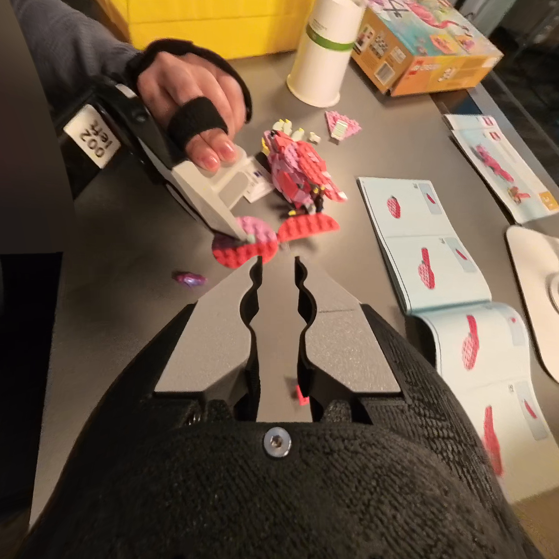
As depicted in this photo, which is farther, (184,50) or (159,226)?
(159,226)

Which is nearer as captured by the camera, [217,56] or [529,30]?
[217,56]

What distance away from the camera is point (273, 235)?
0.566 feet

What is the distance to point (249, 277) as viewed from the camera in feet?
0.37

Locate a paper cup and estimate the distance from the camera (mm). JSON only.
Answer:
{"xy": [323, 60], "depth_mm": 325}

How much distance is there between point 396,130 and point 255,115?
0.24m

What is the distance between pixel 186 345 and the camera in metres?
0.08

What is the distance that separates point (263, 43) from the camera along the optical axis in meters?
0.38

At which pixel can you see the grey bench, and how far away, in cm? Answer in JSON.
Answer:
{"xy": [136, 242], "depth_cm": 23.2}

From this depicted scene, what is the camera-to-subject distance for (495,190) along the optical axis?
37.8cm

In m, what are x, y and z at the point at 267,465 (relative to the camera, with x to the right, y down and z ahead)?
(-0.002, 0.037, 0.047)

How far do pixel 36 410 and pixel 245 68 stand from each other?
532mm

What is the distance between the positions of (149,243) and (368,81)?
0.48 metres

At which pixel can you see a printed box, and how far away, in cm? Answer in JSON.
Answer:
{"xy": [424, 51], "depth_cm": 38.0}

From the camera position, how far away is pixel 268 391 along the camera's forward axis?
20.6 centimetres

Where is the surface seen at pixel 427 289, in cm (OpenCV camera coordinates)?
(17.2, 1.1, 27.3)

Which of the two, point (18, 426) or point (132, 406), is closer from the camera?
point (132, 406)

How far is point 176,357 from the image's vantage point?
0.241ft

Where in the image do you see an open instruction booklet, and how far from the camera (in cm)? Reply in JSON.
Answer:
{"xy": [424, 242], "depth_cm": 30.5}

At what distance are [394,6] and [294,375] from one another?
644 mm

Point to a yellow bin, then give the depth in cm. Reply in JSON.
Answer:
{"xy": [211, 27], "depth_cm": 32.3}

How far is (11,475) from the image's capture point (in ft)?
0.79
